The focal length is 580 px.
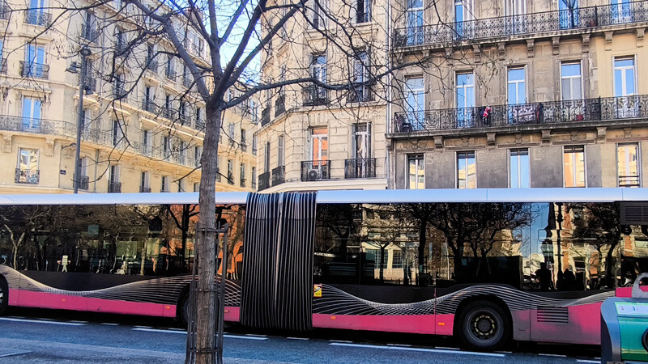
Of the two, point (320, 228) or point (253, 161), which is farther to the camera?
point (253, 161)

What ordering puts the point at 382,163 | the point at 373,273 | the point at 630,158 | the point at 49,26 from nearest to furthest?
the point at 49,26 < the point at 373,273 < the point at 630,158 < the point at 382,163

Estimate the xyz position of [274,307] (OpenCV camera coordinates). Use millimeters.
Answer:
(-942, 2529, 11636)

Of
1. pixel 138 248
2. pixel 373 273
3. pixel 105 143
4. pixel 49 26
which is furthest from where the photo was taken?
pixel 105 143

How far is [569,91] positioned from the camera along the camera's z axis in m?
22.6

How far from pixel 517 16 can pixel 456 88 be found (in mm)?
3727

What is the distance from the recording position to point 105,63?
32.2ft

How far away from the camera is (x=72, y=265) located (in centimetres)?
1401

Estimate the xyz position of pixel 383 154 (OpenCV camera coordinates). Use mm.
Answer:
(2638, -1140, 24989)

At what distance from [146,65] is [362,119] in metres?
17.9

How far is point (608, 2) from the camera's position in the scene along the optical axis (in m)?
22.4

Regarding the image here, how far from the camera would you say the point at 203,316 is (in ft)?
20.6

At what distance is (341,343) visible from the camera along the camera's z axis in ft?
36.5

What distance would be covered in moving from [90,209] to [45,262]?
1.76m

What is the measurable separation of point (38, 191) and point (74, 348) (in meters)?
26.8

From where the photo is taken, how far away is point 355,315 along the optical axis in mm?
11216

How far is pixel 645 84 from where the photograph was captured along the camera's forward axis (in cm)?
2132

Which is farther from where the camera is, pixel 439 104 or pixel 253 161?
pixel 253 161

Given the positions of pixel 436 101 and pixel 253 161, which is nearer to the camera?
pixel 436 101

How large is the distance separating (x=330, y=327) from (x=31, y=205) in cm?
820

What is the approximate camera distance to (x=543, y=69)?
2286 cm

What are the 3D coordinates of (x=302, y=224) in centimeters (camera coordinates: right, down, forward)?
(-39, 87, 1174)

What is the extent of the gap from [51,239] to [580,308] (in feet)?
38.8
